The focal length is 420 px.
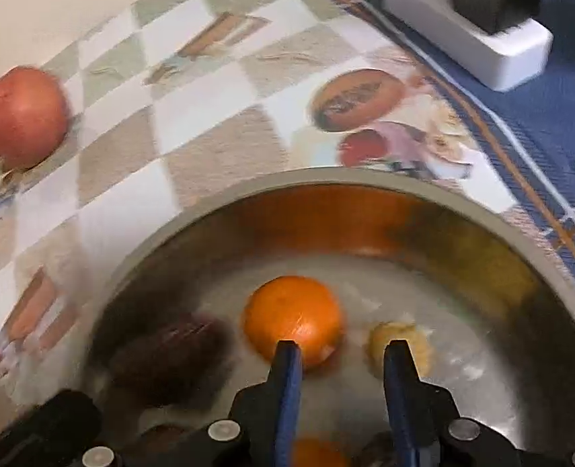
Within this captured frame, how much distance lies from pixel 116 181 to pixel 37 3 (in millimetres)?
263

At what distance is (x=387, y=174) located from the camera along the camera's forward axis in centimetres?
16.1

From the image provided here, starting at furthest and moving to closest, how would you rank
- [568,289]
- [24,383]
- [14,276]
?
[14,276]
[24,383]
[568,289]

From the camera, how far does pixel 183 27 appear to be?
309 millimetres

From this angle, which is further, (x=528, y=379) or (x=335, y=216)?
(x=335, y=216)

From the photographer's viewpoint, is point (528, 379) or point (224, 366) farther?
point (224, 366)

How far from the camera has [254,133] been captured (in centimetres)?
21.9

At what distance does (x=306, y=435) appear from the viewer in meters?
0.16

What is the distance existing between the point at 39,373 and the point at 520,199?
0.28 metres

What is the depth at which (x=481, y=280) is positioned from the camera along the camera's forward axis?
14.8cm

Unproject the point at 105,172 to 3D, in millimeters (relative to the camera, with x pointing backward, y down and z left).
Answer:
(-244, -39, 117)

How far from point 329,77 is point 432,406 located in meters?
0.19

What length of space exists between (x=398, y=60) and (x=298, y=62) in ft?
0.20

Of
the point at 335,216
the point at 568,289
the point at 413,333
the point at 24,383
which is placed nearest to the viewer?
the point at 568,289

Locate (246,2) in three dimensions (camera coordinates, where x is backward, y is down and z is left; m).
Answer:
(-0.301, -0.189, 0.038)

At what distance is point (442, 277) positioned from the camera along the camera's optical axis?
16.0 cm

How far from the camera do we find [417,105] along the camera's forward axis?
0.649 feet

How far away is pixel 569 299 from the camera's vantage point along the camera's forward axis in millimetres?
119

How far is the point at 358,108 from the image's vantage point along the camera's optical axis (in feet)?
0.68

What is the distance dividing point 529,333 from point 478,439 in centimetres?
8.5

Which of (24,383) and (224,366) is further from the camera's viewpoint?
(24,383)

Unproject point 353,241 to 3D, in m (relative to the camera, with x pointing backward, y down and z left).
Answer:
(-0.176, 0.003, -0.028)

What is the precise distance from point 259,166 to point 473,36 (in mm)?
137
